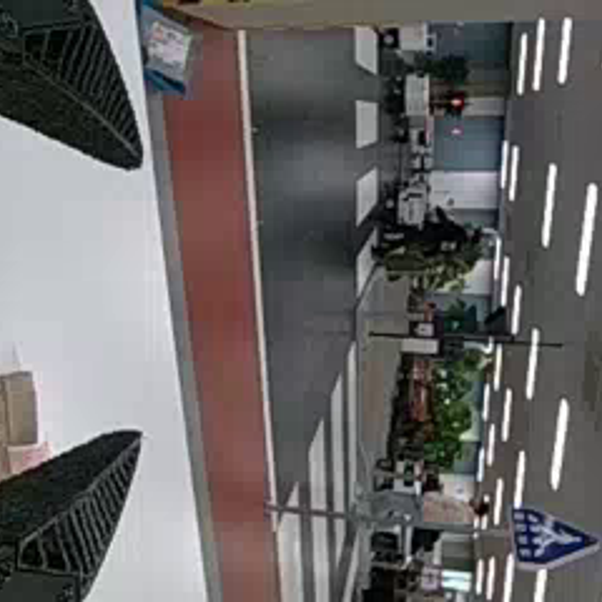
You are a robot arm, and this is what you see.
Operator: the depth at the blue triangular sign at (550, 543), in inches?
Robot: 121.3in.
